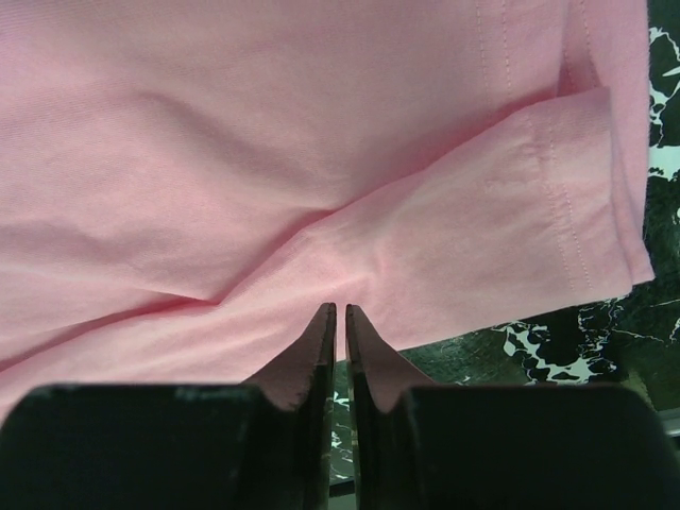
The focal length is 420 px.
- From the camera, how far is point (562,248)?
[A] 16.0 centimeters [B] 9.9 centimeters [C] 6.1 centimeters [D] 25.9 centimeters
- A
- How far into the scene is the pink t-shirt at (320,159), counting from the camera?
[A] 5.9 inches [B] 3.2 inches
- A
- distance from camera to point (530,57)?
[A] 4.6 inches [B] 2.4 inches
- A
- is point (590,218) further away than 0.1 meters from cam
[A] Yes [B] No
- A
